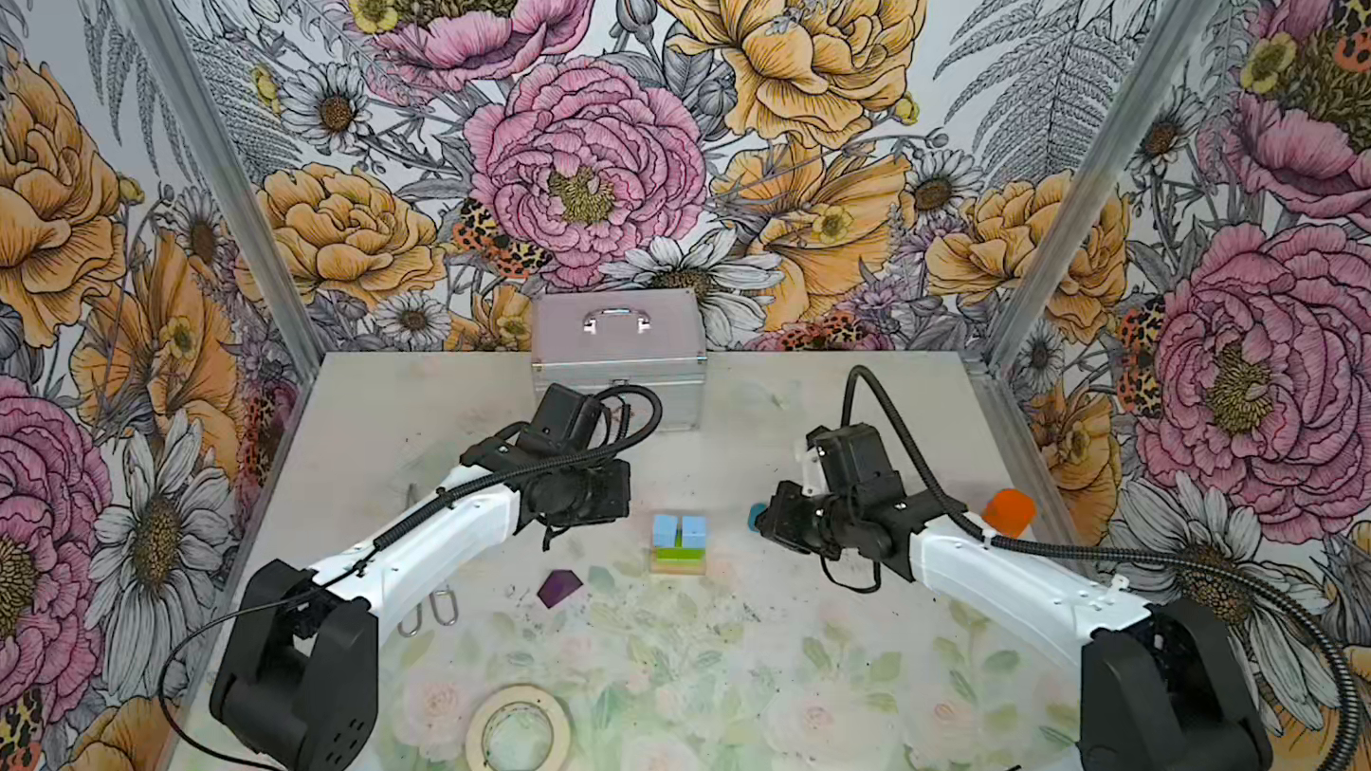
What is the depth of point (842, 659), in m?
0.904
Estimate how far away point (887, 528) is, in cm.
65.2
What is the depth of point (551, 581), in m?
0.947
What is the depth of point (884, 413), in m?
0.659
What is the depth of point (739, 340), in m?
1.263
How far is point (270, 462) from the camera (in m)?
1.132
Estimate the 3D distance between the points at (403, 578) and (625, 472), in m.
0.327
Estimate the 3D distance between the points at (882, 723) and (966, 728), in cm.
9.9
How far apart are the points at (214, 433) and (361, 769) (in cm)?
59.6
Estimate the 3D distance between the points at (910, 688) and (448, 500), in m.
0.634
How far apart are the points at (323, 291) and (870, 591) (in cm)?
92.9
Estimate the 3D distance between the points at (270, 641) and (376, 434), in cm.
68.9
